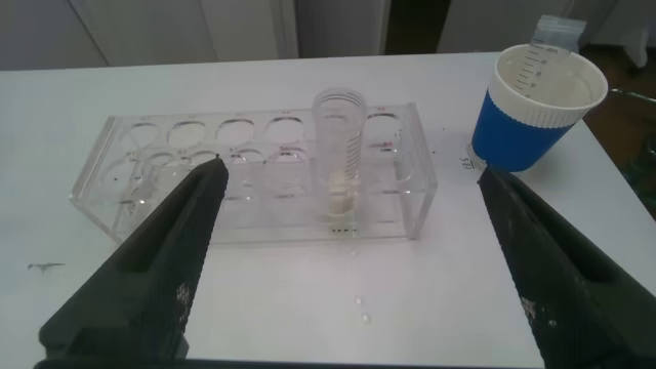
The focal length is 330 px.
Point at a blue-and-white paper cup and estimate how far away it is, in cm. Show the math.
Location: (523, 124)
Endpoints: (521, 171), (555, 65)
Size in pixels = sqrt((555 - 521)^2 + (171 - 65)^2) = 111 px
Actual size: about 8.7 cm
Distance = focal length * actual size / size in pixels = 330 * 8.7 / 111 = 25.9 cm
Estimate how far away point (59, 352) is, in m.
0.061
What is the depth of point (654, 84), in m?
1.378
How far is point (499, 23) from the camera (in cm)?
124.7
